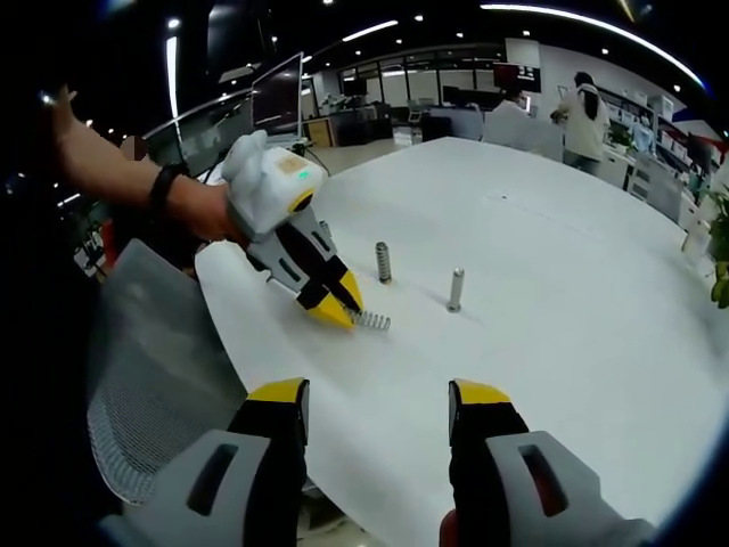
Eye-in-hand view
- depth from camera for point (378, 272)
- 33.9 cm.
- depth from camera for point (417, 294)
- 29.9 cm.
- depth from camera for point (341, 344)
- 25.9 cm.
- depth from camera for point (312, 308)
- 22.4 cm.
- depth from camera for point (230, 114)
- 412.6 cm.
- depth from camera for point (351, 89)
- 405.7 cm.
